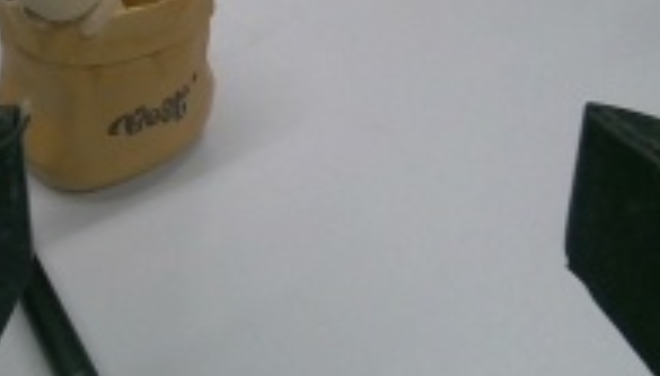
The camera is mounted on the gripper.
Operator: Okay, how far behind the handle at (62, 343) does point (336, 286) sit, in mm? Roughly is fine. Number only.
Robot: 44
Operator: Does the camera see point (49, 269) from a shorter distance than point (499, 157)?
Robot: yes
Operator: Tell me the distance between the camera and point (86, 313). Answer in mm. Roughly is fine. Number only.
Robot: 236
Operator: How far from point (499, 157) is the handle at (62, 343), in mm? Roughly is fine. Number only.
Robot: 190
